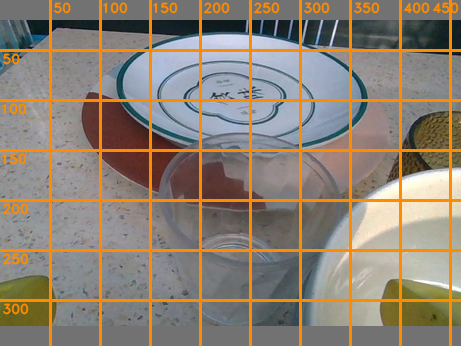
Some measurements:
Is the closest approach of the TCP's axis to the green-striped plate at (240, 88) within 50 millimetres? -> yes
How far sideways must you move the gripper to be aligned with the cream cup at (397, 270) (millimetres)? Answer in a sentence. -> To line the gripper up with the cream cup at (397, 270), it needs to move 72 millimetres to the right.
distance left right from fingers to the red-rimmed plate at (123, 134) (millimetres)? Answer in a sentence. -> The side-to-side move that centers the gripper on the red-rimmed plate at (123, 134) is 69 millimetres to the left.
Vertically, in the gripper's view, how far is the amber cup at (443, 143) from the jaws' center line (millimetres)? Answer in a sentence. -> On the wrist cam picture, the amber cup at (443, 143) is away from where the fingers aim, vertically, by 7 millimetres up.
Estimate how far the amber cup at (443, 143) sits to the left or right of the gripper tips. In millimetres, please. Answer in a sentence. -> Seen from the wrist camera, the amber cup at (443, 143) is offset from the fingertips by 126 millimetres to the right.
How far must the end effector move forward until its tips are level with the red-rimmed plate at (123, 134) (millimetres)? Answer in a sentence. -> In the pointing direction, the distance still to close between the jaws and the red-rimmed plate at (123, 134) is 159 millimetres.
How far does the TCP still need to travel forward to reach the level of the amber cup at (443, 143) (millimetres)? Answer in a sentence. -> In the gripper's forward direction, the gap from the tips to the amber cup at (443, 143) measures 104 millimetres.
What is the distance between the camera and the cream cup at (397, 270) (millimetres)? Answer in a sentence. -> As far as I can tell, the cream cup at (397, 270) is 129 millimetres from the camera.
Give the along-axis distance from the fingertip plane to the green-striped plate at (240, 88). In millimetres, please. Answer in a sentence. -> The gripper's remaining advance to be level with the green-striped plate at (240, 88) is 229 millimetres.
